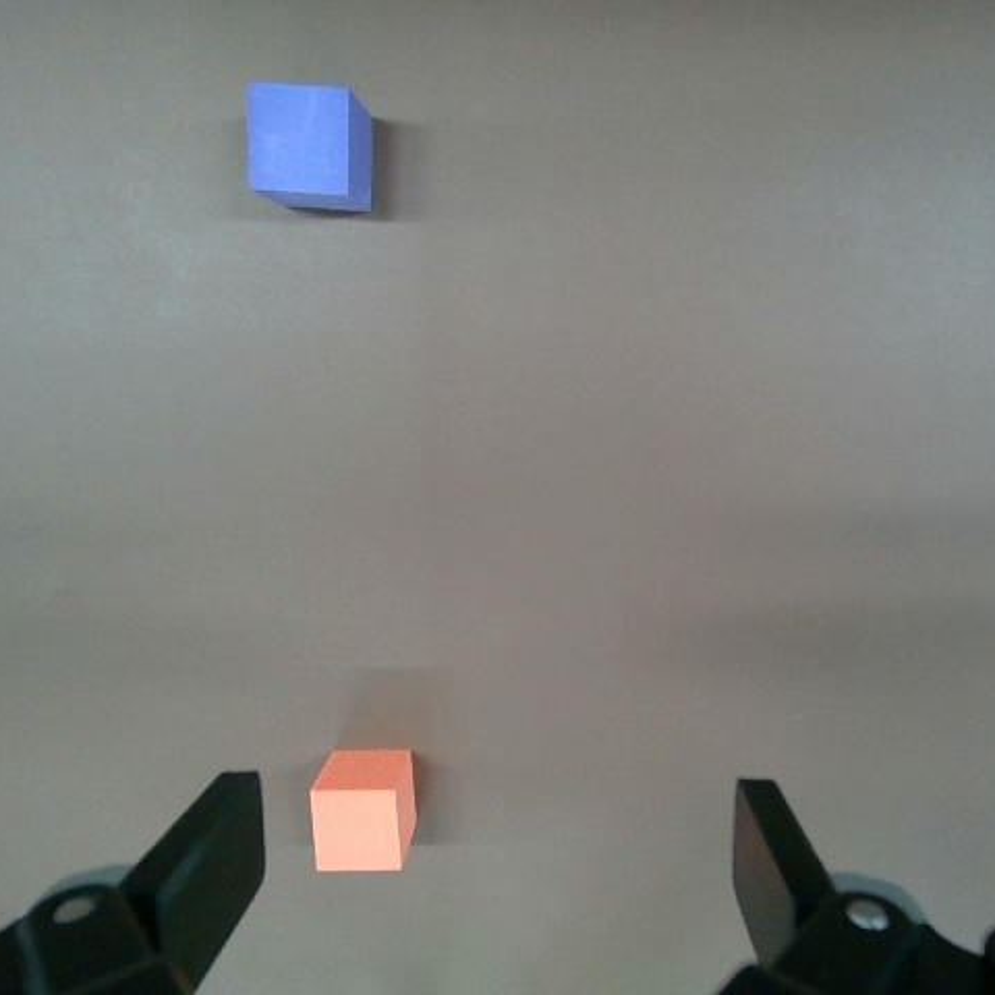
I'm trying to aim at the purple block at (309, 146) — tell me the sideways and up/down shift. Use centimeters. 13.2 cm left and 23.1 cm up.
sideways move needed to align with the orange block at (365, 811) in centimeters? My estimate is 11.9 cm left.
My camera shows the orange block at (365, 811); should I move up or down in this frame to point straight at it? Should be down.
Along the gripper's pointing direction, how far is the fingertip plane from the purple block at (309, 146) in centimeters? Roughly 33.5 cm ahead of the tips.
how far in front of the tool tip is the orange block at (365, 811), along the approach
Use centimeters. 37.0 cm ahead.
